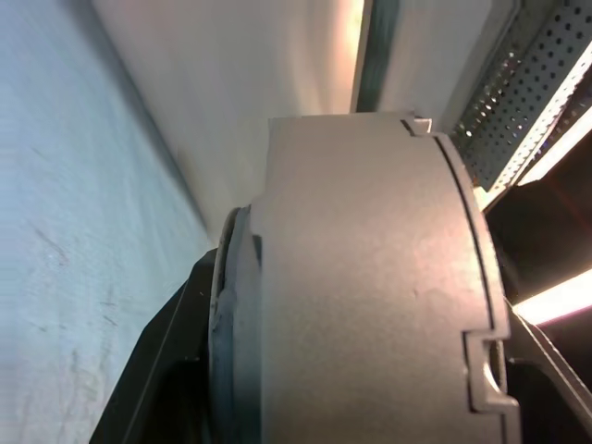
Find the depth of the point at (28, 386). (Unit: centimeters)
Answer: 15
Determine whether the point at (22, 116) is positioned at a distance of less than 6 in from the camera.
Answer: Nope
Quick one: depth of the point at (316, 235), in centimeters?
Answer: 6
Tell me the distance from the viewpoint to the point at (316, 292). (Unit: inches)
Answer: 2
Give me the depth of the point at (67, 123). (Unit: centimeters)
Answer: 28
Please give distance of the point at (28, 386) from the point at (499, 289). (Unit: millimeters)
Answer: 183
